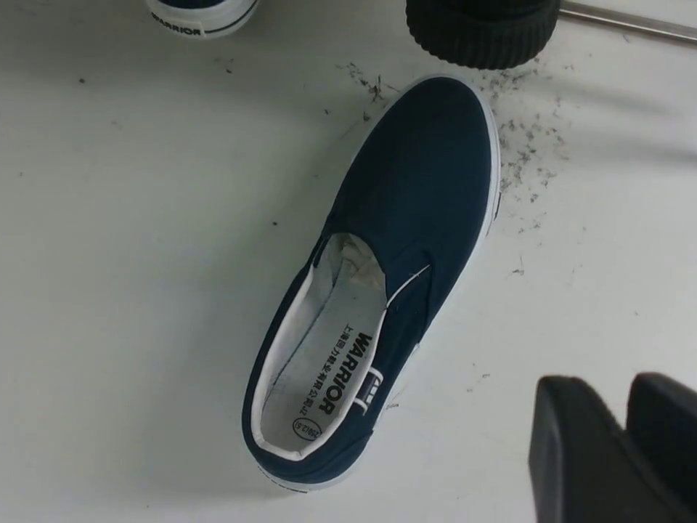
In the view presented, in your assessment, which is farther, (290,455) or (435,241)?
(435,241)

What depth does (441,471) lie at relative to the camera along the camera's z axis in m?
0.384

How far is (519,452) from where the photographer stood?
38.8cm

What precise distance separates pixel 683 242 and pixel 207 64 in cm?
35.5

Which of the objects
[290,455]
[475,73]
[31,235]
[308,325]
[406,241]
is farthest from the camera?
[475,73]

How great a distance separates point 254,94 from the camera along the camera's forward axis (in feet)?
1.578

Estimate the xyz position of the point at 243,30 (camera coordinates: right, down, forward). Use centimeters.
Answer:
(-7.9, -17.5, 50.3)

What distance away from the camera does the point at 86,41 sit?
0.502 m

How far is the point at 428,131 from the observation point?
39.8 cm

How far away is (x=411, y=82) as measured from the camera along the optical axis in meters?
0.483

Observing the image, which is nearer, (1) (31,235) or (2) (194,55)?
(1) (31,235)

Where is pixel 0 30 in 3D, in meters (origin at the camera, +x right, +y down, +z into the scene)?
(-0.267, -0.177, 0.508)

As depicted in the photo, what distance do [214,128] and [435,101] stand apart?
0.526 ft

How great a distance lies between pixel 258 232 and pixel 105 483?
17.9cm

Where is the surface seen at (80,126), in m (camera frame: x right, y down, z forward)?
(-0.191, -0.096, 0.473)

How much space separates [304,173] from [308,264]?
0.114 metres

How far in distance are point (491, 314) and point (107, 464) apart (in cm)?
25.0

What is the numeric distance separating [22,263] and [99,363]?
91 mm

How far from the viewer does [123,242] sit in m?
0.439

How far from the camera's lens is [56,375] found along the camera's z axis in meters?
0.406

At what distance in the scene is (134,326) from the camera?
0.417m

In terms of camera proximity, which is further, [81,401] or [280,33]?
[280,33]

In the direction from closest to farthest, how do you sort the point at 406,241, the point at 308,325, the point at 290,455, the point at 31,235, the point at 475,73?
the point at 290,455 < the point at 406,241 < the point at 308,325 < the point at 31,235 < the point at 475,73
